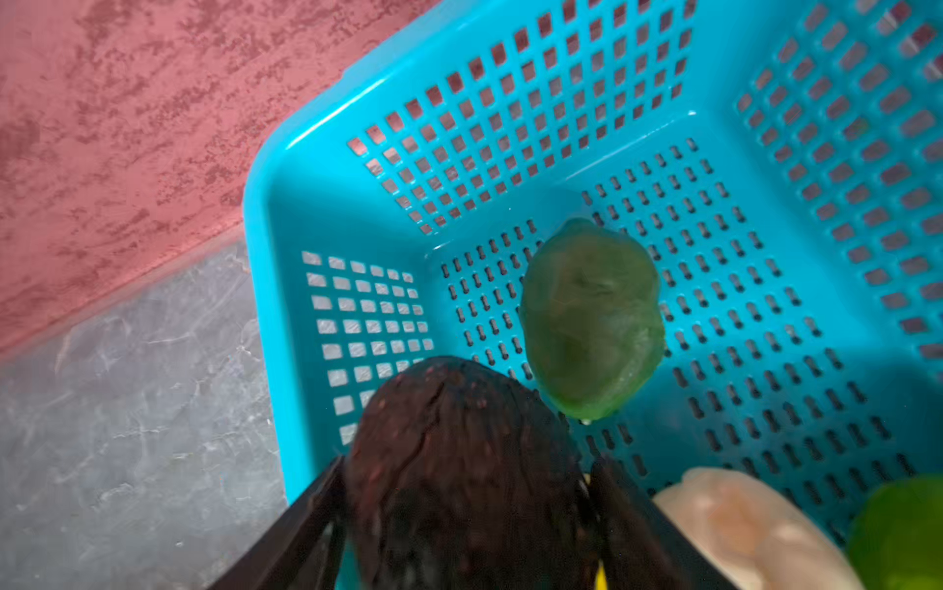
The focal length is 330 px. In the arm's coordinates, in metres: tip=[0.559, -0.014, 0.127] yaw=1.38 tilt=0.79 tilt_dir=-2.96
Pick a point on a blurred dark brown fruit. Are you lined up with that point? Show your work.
Blurred dark brown fruit: at (460, 460)
Going straight down, the gripper lands at: (462, 475)
Error right in the image ≈ 0.008 m
Error up in the image ≈ 0.010 m
Image right, in the arm's axes = (cos(yaw), sin(yaw)) = (cos(1.38), sin(1.38)) = (0.190, 0.982)
Image up, in the arm's axes = (-sin(yaw), cos(yaw)) = (-0.982, 0.190)
Move = error right * image right + error up * image up = 0.008 * (0.190, 0.982) + 0.010 * (-0.982, 0.190) = (-0.008, 0.010) m
Goal = tip + move = (0.559, -0.014) + (-0.008, 0.010) = (0.551, -0.004) m
Distance to move = sqrt((-0.008)^2 + 0.010^2) = 0.013 m
Lined up (within 0.02 m)? 0.013 < 0.02, so yes
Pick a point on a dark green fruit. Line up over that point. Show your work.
Dark green fruit: at (593, 315)
Going straight down, the gripper lands at: (462, 475)
Error right in the image ≈ 0.040 m
Error up in the image ≈ 0.047 m
Image right, in the arm's axes = (cos(yaw), sin(yaw)) = (cos(1.38), sin(1.38)) = (0.190, 0.982)
Image up, in the arm's axes = (-sin(yaw), cos(yaw)) = (-0.982, 0.190)
Move = error right * image right + error up * image up = 0.040 * (0.190, 0.982) + 0.047 * (-0.982, 0.190) = (-0.039, 0.048) m
Goal = tip + move = (0.559, -0.014) + (-0.039, 0.048) = (0.520, 0.034) m
Distance to move = sqrt((-0.039)^2 + 0.048^2) = 0.062 m
Lined up to begin with (within 0.02 m)? 0.062 >= 0.02, so no
